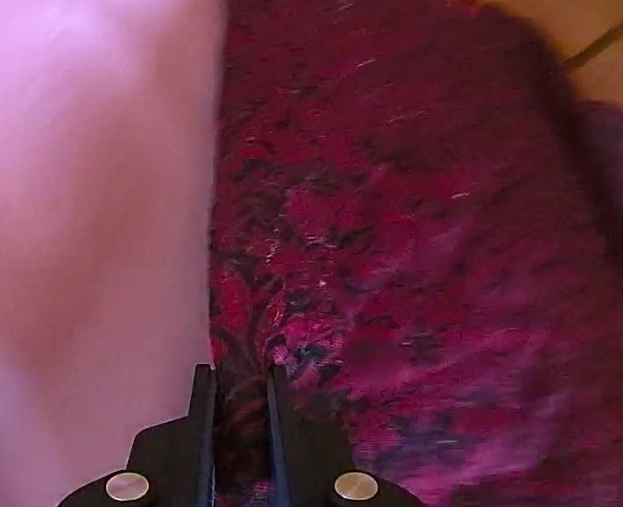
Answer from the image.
> Need depth of pixel [455, 484] from the camera. [cm]
17.4
> Need depth of pixel [202, 147] from the camera. [cm]
19.7
> Need depth of pixel [577, 74] from the camera. [cm]
67.7
> Need depth of pixel [88, 439] from the camera. [cm]
12.8
